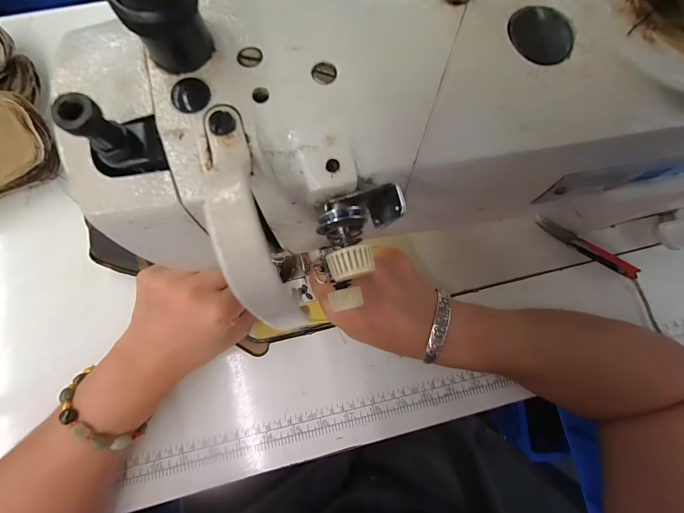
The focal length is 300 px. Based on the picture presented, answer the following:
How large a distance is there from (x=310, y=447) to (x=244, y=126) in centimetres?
28.7

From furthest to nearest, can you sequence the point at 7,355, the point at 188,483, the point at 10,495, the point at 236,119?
the point at 7,355, the point at 188,483, the point at 10,495, the point at 236,119

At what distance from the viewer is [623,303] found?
1.033 feet

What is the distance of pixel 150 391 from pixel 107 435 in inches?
1.52

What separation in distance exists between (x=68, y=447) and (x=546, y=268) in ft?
1.450

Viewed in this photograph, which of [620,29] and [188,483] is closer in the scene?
[620,29]

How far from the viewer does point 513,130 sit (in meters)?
0.096

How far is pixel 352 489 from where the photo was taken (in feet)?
1.271

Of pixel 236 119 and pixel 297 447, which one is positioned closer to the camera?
pixel 236 119

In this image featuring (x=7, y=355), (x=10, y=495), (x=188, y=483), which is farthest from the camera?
(x=7, y=355)

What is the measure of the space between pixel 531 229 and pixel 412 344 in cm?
19.1

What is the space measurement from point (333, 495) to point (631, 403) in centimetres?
33.2

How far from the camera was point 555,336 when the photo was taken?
276 millimetres

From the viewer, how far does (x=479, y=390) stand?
290 millimetres

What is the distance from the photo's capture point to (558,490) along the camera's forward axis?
660mm

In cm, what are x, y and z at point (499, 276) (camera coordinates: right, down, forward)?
(16.4, 2.1, 31.2)

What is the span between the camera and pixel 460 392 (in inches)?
11.41

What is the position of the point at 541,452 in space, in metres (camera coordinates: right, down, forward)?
(0.433, 0.426, 0.649)

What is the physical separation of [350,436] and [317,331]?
101mm

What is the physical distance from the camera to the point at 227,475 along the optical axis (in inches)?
10.64

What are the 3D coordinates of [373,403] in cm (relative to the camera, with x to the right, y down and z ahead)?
(3.0, 14.0, 28.6)

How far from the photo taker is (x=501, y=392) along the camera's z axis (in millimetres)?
284
